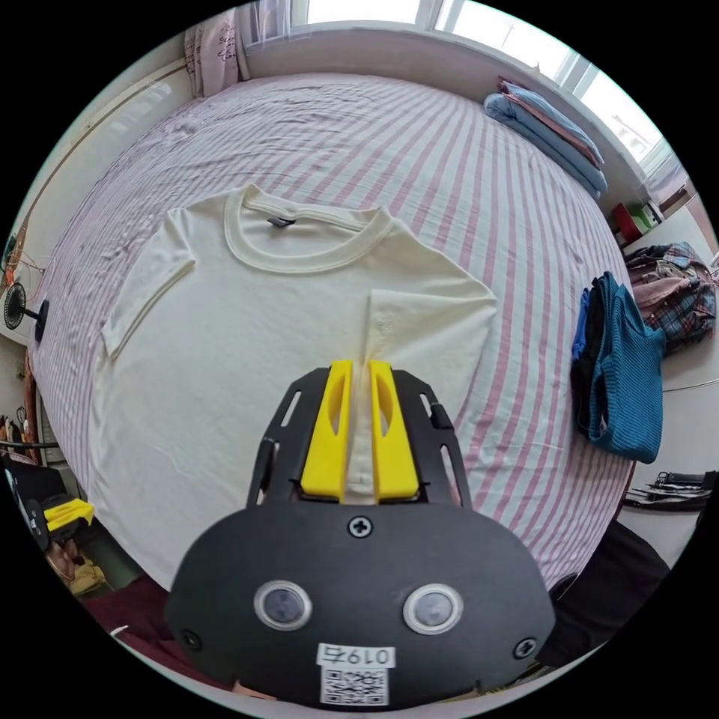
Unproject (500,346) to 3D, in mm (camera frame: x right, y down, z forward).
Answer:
(187, -25, 247)

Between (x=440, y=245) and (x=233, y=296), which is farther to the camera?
(x=440, y=245)

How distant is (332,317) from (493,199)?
421mm

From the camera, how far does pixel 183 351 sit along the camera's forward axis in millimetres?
219

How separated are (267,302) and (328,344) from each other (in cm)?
9.5

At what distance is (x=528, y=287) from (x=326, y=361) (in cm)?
34.3

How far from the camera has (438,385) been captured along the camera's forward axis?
228mm

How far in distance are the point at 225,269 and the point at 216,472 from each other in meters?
0.268

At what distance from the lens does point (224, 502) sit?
198 mm

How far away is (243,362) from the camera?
224 millimetres

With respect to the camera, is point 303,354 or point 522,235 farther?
point 522,235

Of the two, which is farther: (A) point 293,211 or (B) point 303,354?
(A) point 293,211

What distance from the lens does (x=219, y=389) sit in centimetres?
21.7

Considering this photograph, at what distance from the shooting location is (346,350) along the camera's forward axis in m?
0.233

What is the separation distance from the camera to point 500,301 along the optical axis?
0.858 ft

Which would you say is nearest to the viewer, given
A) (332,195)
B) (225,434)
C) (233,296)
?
(225,434)

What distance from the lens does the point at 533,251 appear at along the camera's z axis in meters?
0.286

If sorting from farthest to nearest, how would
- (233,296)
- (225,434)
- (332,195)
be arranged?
1. (332,195)
2. (233,296)
3. (225,434)

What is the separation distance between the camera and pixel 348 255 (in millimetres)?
247

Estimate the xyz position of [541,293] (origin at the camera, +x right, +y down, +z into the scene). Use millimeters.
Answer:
(309, -123, 271)

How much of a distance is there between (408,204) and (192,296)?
36.0 cm

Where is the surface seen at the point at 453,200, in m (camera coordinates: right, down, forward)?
(0.164, -0.294, 0.287)

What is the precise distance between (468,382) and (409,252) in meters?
0.175
